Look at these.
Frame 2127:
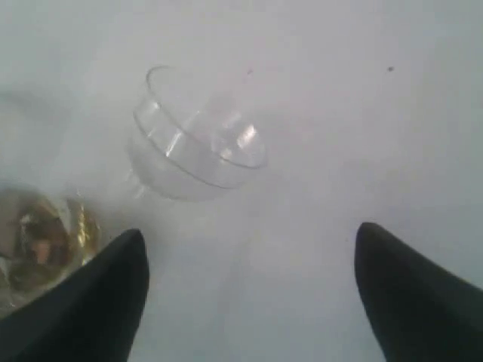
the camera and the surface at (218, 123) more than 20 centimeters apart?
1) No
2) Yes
2
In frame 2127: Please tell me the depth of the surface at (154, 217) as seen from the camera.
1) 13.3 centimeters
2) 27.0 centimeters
2
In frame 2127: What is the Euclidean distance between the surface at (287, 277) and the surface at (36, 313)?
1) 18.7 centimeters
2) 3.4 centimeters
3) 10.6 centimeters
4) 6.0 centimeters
1
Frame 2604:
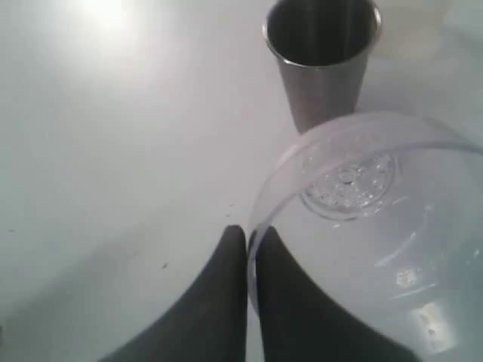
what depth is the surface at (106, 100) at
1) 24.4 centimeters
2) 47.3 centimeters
2
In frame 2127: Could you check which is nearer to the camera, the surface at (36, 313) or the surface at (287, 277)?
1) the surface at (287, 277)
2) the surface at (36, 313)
2
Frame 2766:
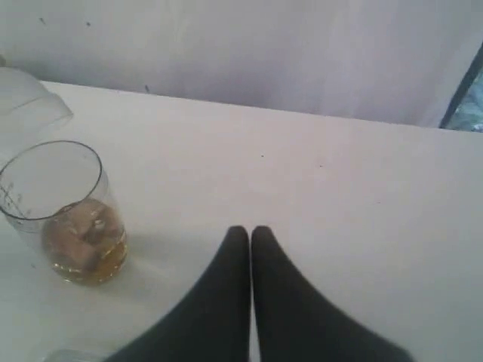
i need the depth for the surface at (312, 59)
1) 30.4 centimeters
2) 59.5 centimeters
2
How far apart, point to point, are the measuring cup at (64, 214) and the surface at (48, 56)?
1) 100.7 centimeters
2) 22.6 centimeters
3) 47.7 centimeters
3
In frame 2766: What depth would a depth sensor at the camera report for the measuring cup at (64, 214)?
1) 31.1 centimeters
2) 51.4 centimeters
1
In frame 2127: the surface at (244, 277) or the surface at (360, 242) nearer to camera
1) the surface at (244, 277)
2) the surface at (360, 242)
2
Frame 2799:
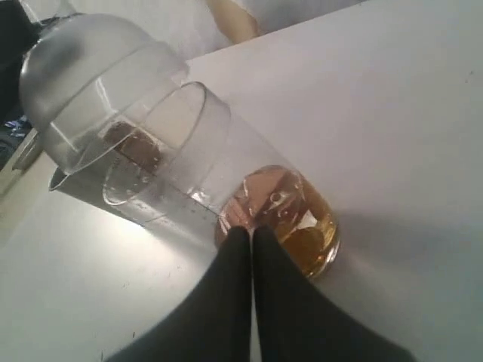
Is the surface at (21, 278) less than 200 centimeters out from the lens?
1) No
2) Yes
2
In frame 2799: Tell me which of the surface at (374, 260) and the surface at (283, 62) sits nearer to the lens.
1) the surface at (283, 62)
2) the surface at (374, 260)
2
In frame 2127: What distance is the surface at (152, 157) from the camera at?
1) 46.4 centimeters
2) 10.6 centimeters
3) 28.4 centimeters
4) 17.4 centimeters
3
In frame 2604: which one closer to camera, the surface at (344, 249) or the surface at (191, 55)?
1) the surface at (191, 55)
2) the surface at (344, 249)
2
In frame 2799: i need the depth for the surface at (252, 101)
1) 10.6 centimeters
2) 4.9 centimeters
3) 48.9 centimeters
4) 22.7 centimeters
3
